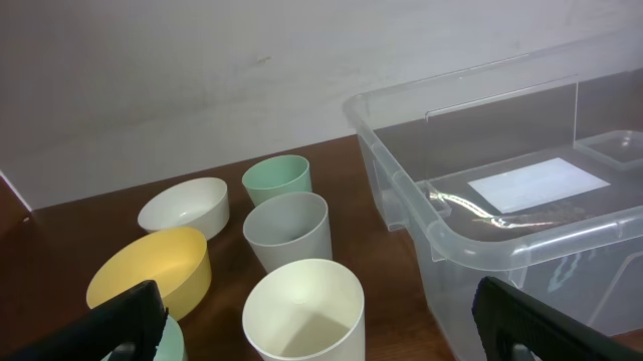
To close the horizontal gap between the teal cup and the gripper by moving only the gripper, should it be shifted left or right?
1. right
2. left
2.
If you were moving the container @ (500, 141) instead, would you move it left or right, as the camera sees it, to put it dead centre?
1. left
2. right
1.
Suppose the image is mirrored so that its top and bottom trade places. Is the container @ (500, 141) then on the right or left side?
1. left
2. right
2.
